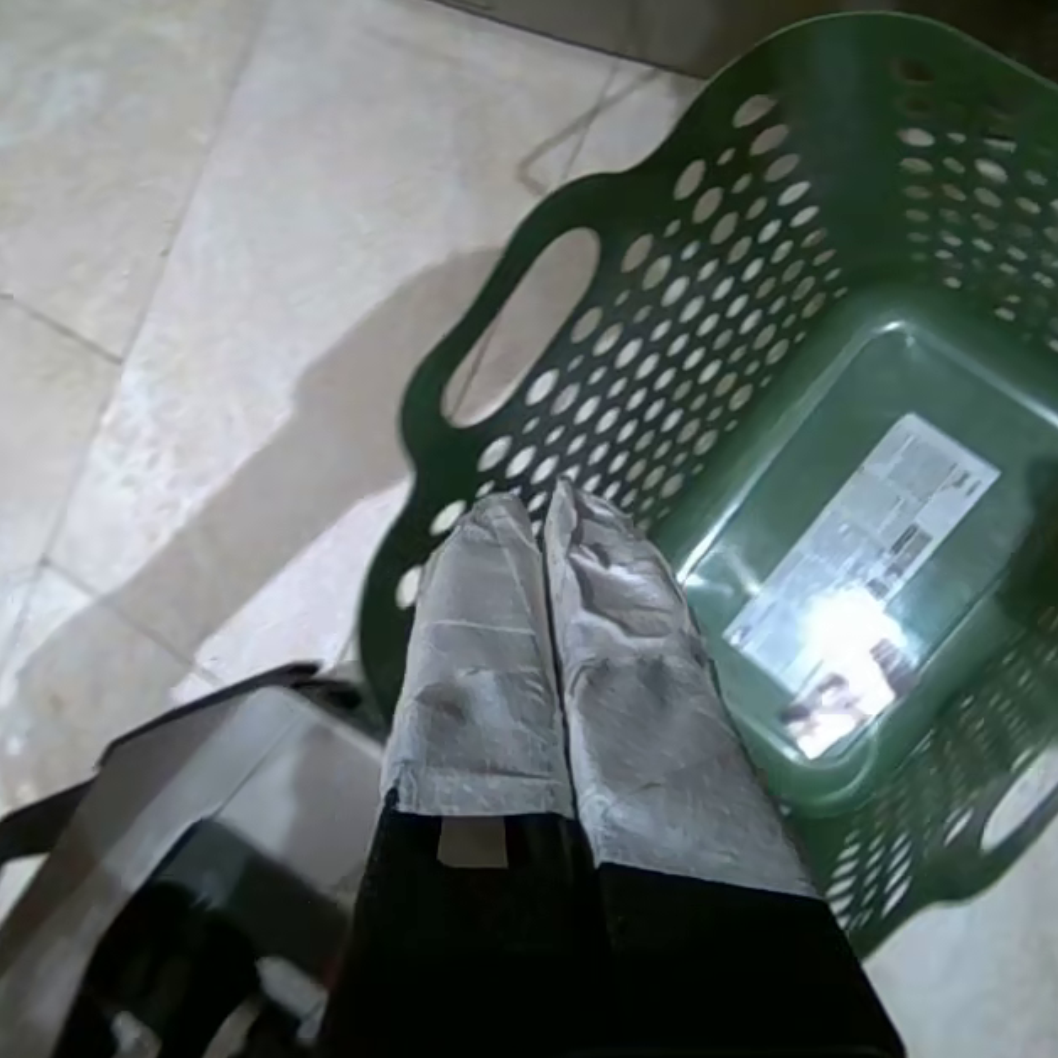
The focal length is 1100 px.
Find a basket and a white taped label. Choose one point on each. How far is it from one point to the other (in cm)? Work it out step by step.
Basket: at (951, 374), depth ≈ 71.7 cm
White taped label: at (816, 630), depth ≈ 74.8 cm
Offset in the image plane ≈ 18.7 cm
Depth offset = 74.8 - 71.7 = 3.1 cm
Straight-line distance = √(offset in the image plane² + depth offset²) = √(18.7² + 3.1²) = 19.0 cm
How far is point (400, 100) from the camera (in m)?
0.931
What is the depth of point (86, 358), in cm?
108.4
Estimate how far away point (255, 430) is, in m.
0.989
